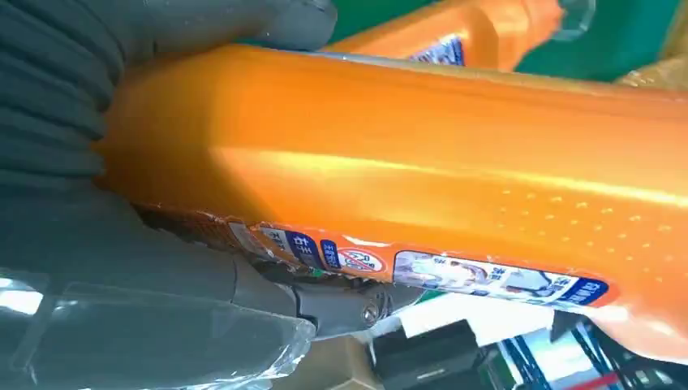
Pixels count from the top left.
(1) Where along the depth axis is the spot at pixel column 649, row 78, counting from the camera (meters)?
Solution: That's 0.429m.
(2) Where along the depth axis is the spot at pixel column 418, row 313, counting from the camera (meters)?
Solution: That's 0.776m.
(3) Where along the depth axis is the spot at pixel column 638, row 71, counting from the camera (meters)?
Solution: That's 0.428m.
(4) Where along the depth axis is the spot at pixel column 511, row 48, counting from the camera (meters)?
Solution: That's 0.295m.
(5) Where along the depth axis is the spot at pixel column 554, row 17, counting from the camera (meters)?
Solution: That's 0.297m.
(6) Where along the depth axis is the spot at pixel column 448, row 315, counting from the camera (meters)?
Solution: That's 0.804m.
